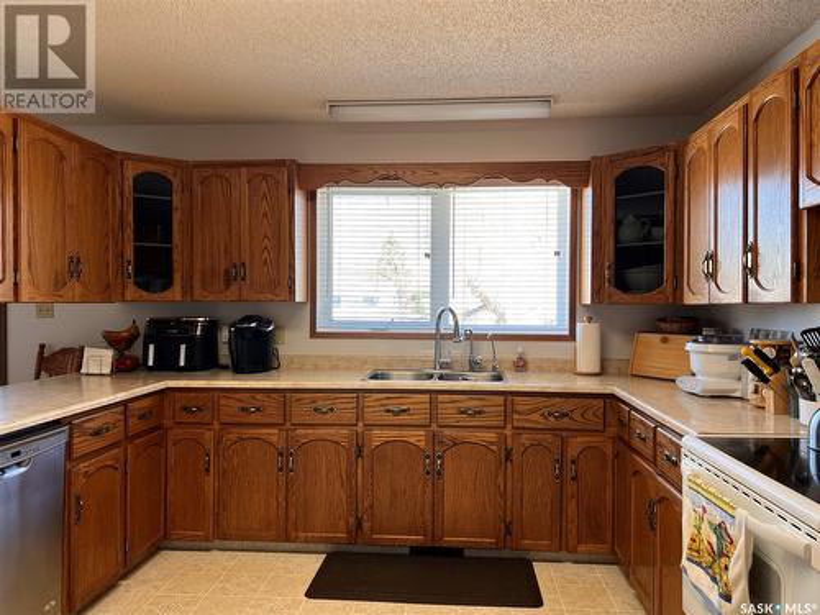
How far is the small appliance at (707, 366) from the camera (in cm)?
227.9
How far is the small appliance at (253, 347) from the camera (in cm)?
297.3
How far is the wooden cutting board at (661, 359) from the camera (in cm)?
286.1
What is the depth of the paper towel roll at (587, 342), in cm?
299.6
